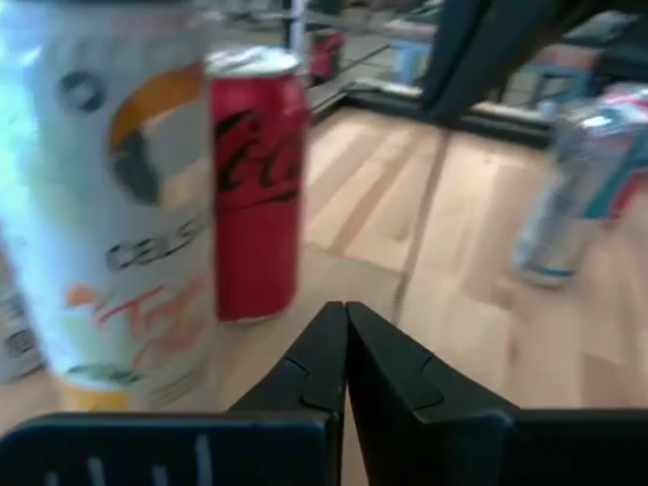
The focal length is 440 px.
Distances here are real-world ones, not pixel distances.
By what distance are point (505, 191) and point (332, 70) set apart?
3.58 m

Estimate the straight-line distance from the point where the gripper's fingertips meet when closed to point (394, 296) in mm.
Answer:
153

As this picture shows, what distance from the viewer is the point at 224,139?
0.528 feet

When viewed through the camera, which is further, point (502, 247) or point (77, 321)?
point (502, 247)

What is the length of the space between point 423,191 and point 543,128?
285 mm

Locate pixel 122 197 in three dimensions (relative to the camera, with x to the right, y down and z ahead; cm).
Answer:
(-4.9, -1.1, 10.4)

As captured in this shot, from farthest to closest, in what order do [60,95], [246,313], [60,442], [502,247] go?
[502,247]
[246,313]
[60,95]
[60,442]

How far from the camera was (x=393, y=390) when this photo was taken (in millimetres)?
66

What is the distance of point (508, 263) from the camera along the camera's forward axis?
0.38 metres

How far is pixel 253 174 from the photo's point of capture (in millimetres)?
171

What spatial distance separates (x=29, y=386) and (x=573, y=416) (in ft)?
0.69

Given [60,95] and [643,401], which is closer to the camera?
[60,95]

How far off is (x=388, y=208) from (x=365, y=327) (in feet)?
1.16

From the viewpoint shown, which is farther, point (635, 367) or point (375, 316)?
point (635, 367)

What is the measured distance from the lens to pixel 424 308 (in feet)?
1.04

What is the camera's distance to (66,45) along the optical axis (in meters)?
0.08

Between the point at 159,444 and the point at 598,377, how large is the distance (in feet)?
1.04

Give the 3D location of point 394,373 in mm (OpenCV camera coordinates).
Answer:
(11, 21, 69)

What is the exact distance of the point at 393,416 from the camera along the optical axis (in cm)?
6.7

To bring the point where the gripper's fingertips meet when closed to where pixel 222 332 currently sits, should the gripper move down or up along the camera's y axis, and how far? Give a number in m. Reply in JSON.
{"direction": "down", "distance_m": 0.025}

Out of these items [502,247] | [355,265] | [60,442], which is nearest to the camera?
[60,442]

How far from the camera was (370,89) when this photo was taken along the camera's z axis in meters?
0.72

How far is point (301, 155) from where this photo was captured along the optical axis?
0.612ft

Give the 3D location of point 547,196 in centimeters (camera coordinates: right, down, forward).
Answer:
(16.3, -3.4, 32.5)

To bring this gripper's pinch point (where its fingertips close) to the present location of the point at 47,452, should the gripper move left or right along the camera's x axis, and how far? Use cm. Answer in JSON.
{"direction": "left", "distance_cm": 2.8}

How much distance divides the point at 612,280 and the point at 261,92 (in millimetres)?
347

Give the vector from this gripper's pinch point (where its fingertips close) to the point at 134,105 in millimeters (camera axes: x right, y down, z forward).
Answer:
(-48, -50, -15)
